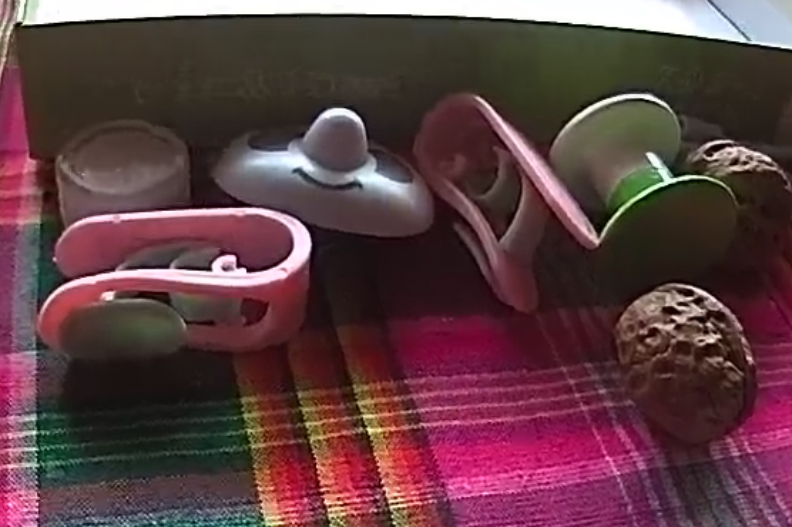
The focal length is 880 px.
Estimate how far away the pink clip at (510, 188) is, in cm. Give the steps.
Physical size ≈ 2.3 cm
Edges: (455, 227), (548, 162)
Size in pixels = √((548 - 455)² + (227 - 162)²) = 113 px
Depth = focal length · physical size / size in pixels = 880 · 2.3 / 113 = 17.9 cm
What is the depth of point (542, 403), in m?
0.165
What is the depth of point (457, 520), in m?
0.146
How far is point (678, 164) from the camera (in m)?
0.193
